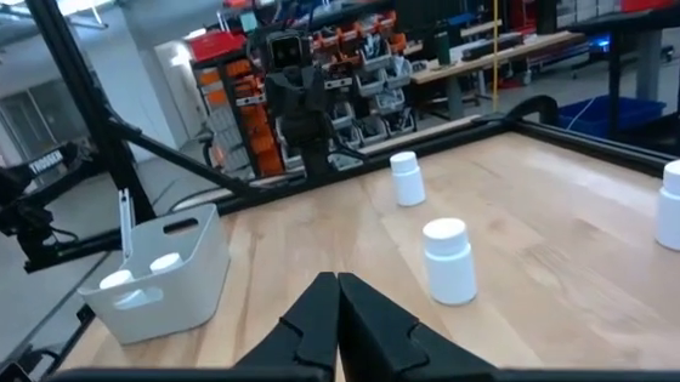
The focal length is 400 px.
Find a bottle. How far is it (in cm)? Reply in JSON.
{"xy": [446, 240], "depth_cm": 33.6}
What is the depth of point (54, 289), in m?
3.10
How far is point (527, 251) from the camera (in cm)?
39.9
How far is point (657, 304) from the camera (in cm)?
29.5
